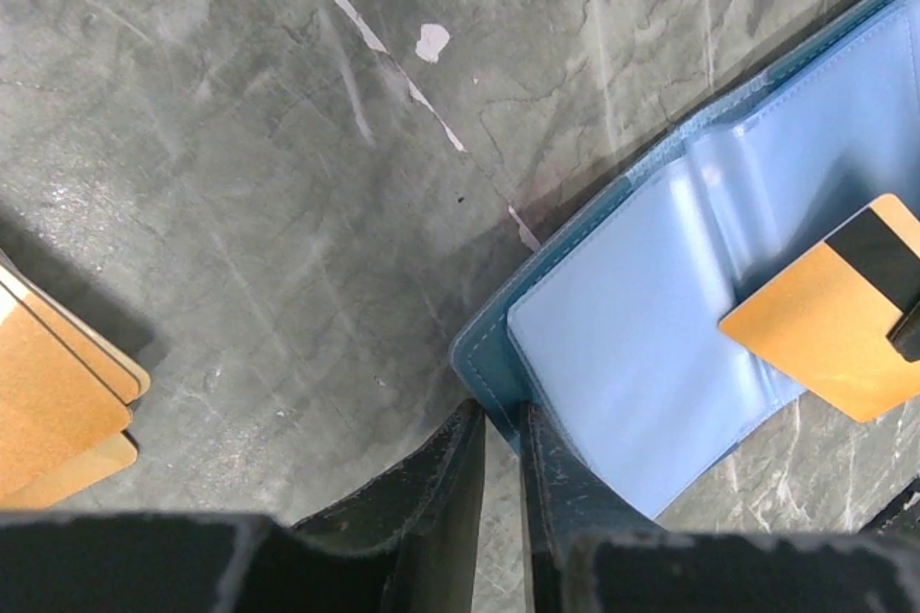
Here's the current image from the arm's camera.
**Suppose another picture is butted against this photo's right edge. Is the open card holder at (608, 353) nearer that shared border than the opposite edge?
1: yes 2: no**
1

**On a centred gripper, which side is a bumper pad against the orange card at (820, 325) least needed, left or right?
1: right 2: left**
2

